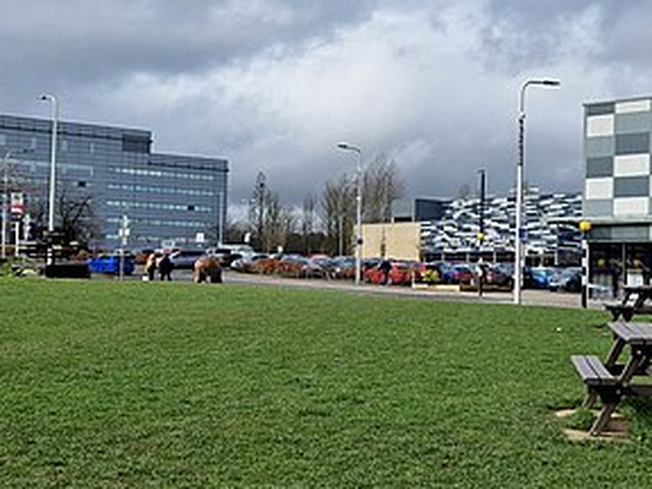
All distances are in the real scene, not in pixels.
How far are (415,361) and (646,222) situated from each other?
106 ft

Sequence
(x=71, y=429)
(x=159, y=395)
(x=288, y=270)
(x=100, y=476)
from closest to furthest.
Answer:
(x=100, y=476), (x=71, y=429), (x=159, y=395), (x=288, y=270)

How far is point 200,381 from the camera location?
10.4 meters

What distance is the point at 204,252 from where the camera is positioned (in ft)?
251

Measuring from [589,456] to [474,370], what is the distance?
4.11m

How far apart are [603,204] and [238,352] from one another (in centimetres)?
3503

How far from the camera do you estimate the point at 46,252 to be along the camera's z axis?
158 ft

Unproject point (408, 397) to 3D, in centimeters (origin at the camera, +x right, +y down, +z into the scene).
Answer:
(66, 121, 966)

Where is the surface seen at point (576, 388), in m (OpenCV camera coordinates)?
(2.18, 1.26, 10.49)

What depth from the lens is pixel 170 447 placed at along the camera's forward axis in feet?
24.9

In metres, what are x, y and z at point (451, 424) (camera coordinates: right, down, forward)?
(0.88, 1.26, 8.46)

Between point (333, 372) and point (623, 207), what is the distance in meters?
35.5

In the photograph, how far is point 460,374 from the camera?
11170 millimetres

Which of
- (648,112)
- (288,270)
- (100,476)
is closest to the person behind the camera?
(100,476)

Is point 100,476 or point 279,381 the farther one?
point 279,381

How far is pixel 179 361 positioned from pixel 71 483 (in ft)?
16.8

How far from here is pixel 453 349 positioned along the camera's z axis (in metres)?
13.4

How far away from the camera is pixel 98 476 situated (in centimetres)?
677

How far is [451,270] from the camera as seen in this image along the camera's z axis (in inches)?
2233

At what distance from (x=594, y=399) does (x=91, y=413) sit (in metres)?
3.71

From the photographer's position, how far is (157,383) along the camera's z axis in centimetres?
1021

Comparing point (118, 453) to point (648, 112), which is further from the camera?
point (648, 112)

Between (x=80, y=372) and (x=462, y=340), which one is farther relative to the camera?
(x=462, y=340)
